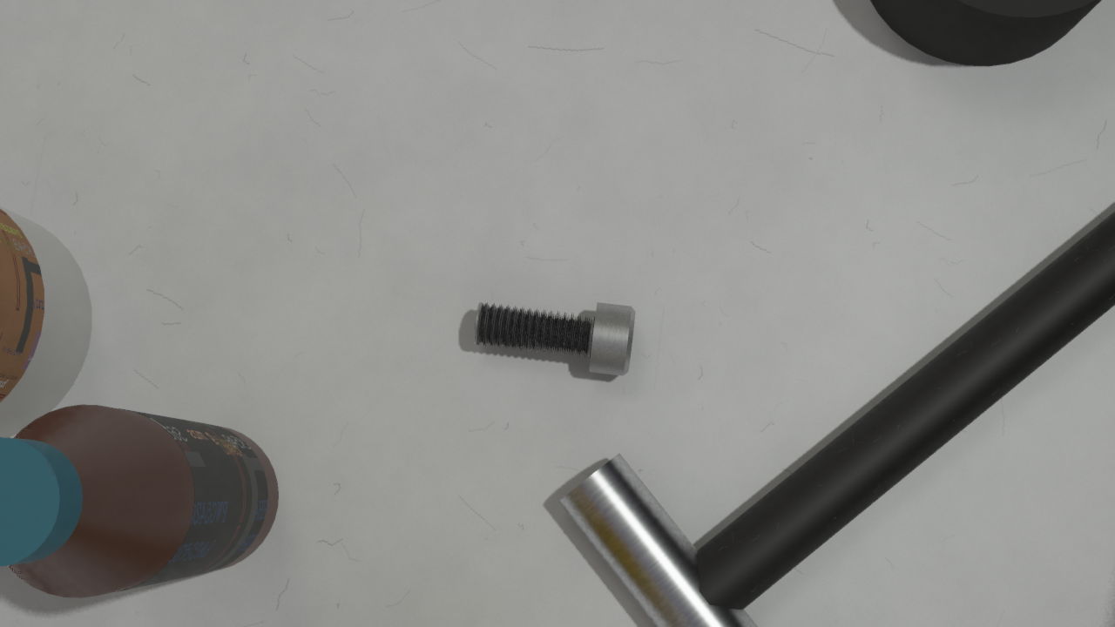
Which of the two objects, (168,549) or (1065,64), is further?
(1065,64)

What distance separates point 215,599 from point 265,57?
7.91 inches

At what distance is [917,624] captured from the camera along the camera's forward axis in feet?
1.416

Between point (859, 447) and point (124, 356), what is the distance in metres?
0.265

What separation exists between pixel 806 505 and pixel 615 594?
75mm

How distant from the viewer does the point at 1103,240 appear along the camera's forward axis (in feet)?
1.398

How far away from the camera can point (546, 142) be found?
1.510 feet

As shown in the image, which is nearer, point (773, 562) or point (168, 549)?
point (168, 549)

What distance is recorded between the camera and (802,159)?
45.6 centimetres

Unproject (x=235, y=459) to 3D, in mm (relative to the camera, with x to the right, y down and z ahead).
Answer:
(-105, 47, 402)

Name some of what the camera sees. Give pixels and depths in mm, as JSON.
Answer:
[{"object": "bottle", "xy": [129, 500], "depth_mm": 319}]

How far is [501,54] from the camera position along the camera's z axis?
466 millimetres

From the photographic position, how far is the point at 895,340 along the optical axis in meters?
0.446

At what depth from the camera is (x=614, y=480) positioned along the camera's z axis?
16.42 inches

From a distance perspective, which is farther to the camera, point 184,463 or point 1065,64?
point 1065,64

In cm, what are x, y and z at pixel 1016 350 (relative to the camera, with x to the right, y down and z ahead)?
(15.5, 1.3, 41.9)

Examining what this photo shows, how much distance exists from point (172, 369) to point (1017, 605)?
31.3 cm

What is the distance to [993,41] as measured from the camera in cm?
43.5
